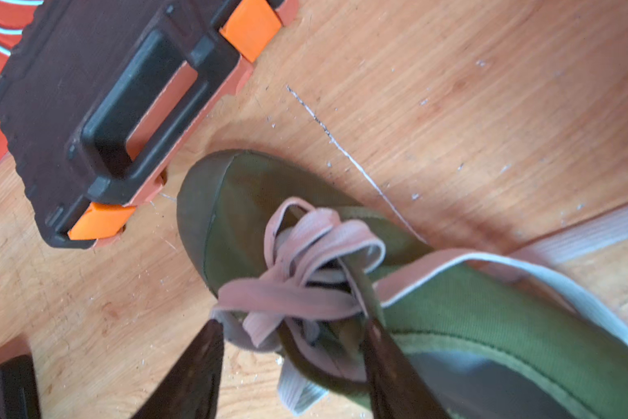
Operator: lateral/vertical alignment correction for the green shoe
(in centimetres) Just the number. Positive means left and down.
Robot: -10.5, 1.3
